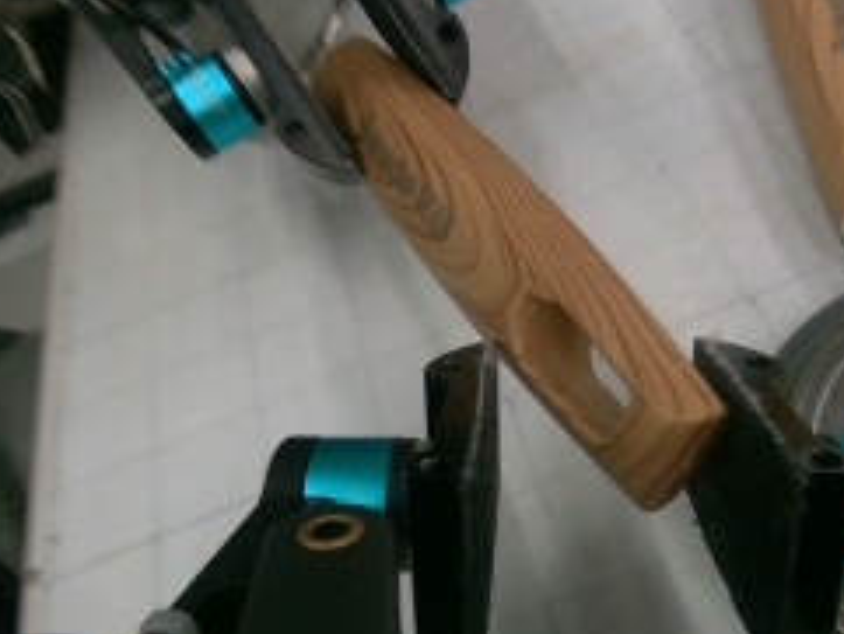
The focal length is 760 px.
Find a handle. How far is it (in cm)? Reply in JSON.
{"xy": [548, 299], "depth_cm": 8.8}
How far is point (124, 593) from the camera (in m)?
0.139
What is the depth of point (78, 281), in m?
0.191
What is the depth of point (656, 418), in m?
0.080
